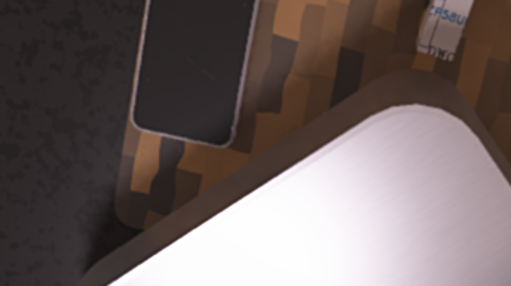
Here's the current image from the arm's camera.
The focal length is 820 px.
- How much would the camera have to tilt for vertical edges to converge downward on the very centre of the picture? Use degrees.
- 19 deg
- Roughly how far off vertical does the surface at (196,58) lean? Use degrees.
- 90 deg
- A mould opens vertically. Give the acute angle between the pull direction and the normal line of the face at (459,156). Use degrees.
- 0 deg
